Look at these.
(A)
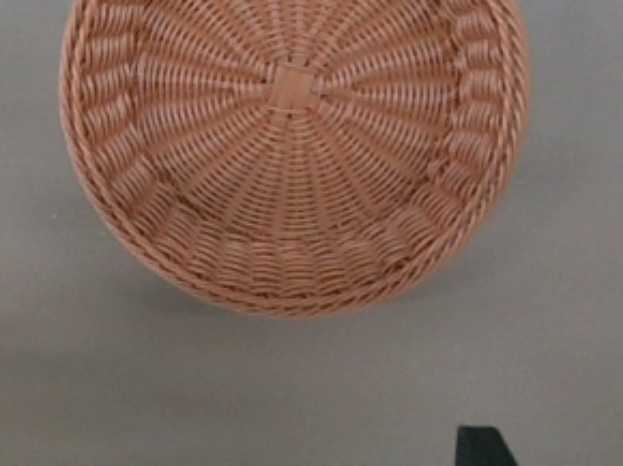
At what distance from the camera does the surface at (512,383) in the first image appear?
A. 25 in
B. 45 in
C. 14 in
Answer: A.
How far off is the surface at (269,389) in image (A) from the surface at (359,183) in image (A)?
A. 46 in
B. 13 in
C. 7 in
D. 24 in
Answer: C.
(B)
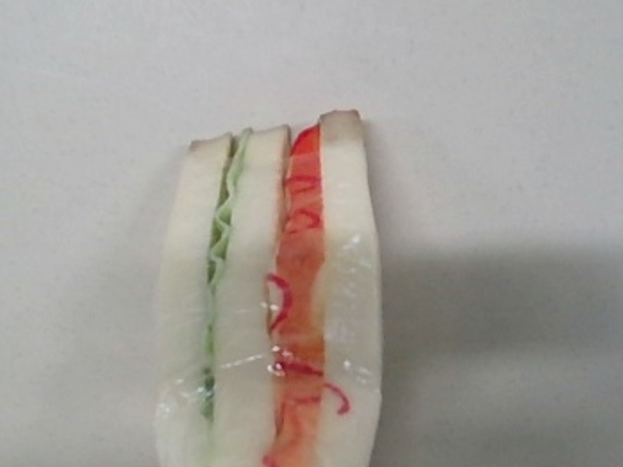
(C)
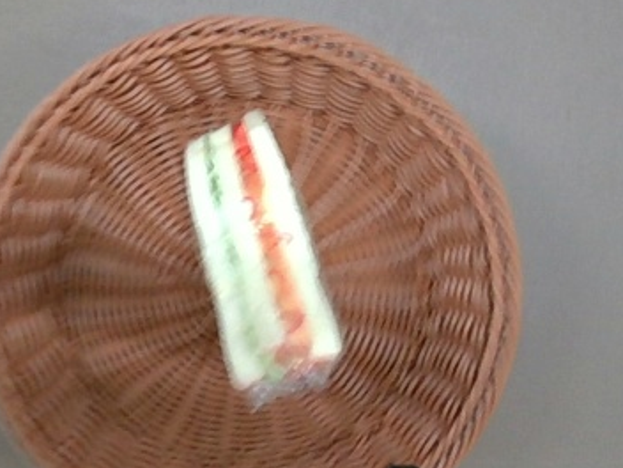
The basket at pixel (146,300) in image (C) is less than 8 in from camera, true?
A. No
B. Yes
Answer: A.
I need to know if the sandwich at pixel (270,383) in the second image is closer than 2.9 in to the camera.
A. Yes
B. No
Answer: B.
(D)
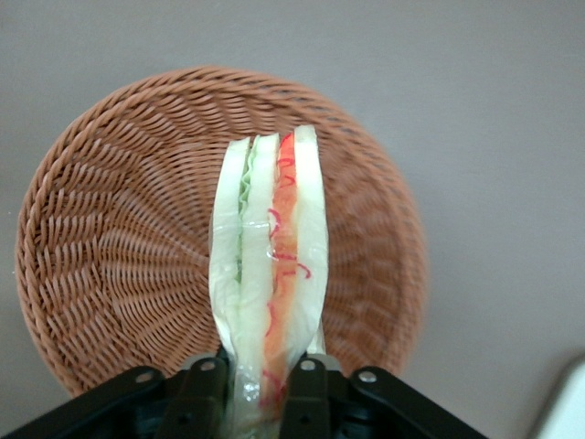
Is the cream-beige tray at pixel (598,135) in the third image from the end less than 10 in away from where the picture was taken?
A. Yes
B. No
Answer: A.
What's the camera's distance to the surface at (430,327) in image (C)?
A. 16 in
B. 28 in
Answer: A.
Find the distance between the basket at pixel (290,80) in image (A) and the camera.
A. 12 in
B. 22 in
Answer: B.
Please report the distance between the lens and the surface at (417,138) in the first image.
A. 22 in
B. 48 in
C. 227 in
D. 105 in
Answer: A.
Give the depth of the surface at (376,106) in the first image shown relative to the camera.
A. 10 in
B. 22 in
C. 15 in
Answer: B.
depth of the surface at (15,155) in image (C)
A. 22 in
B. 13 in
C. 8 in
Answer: B.
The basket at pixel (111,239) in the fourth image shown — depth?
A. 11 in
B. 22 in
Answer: A.
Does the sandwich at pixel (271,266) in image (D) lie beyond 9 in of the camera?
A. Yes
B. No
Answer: B.
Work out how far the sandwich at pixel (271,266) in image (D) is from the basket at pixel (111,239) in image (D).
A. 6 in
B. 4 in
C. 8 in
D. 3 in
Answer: C.
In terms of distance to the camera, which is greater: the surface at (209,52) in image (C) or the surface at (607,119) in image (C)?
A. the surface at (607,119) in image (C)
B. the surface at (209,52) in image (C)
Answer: A.
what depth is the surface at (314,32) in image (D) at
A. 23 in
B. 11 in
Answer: B.
